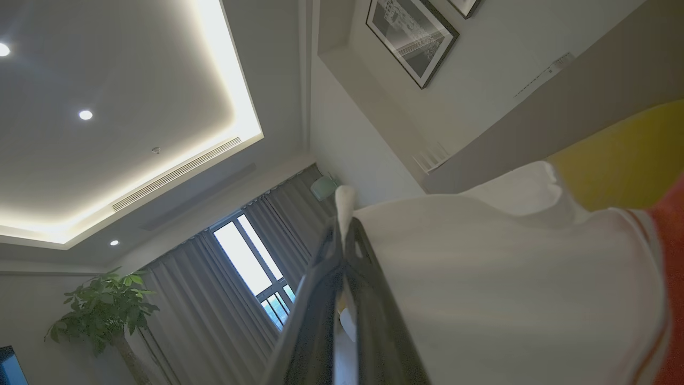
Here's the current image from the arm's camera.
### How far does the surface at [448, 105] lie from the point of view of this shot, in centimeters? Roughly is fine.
158 centimeters

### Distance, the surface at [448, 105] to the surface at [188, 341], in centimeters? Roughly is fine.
369 centimeters

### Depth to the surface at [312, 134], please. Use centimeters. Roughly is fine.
324 centimeters

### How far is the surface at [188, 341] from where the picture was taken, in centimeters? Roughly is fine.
308 centimeters

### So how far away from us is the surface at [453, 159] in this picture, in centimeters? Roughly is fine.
142 centimeters

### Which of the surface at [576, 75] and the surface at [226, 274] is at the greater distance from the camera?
The surface at [226, 274]

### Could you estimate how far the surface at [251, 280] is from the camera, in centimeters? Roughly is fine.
345 centimeters

